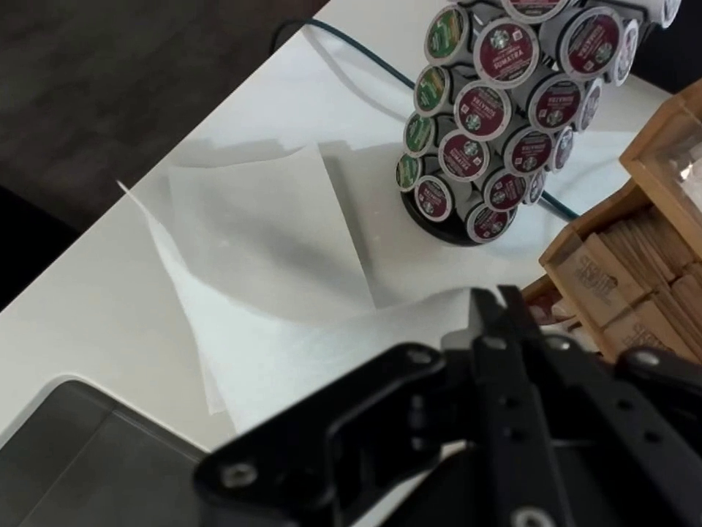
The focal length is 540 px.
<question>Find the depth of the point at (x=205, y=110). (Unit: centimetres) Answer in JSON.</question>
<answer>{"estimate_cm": 186.0}</answer>
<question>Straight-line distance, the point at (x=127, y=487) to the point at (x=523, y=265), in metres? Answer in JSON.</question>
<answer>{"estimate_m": 0.462}</answer>
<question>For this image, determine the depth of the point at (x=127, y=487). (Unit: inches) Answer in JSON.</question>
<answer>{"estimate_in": 19.0}</answer>
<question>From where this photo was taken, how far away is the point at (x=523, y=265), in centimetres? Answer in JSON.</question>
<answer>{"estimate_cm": 62.2}</answer>
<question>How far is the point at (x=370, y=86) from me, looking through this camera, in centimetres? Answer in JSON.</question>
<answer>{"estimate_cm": 73.5}</answer>
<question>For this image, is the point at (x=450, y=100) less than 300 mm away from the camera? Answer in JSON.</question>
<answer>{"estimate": false}</answer>
